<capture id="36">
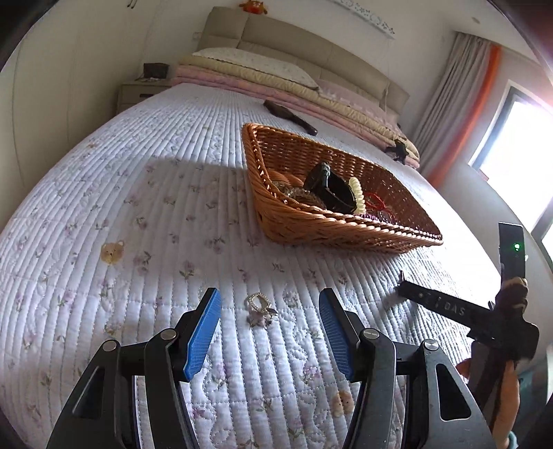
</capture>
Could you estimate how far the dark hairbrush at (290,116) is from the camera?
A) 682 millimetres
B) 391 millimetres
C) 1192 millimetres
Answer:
A) 682 millimetres
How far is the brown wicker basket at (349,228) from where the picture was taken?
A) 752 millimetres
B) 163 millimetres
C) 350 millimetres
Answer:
B) 163 millimetres
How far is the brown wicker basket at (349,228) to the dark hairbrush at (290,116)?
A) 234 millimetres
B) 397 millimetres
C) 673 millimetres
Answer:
C) 673 millimetres
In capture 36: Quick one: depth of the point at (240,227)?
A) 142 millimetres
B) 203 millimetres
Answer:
B) 203 millimetres
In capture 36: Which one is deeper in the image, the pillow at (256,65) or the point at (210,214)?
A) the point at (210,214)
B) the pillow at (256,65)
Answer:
B) the pillow at (256,65)
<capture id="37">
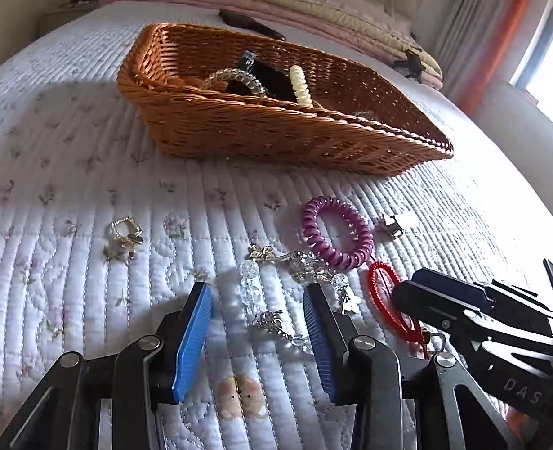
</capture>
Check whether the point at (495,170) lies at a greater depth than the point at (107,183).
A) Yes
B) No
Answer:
A) Yes
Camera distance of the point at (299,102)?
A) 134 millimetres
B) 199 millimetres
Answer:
B) 199 millimetres
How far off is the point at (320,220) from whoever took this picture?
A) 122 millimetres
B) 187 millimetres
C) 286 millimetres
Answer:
B) 187 millimetres
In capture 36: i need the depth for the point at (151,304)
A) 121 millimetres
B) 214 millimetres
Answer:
A) 121 millimetres
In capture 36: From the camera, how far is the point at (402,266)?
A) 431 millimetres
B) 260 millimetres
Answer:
B) 260 millimetres
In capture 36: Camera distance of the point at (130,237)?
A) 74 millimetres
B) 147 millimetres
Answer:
B) 147 millimetres
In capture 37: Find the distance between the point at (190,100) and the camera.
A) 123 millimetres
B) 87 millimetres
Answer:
A) 123 millimetres
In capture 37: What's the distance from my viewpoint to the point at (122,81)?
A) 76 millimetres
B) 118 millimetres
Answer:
B) 118 millimetres
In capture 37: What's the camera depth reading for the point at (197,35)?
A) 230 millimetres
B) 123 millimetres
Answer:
A) 230 millimetres
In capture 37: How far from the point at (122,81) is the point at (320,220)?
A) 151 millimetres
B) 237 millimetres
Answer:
A) 151 millimetres
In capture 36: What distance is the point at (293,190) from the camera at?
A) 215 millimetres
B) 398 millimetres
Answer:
A) 215 millimetres
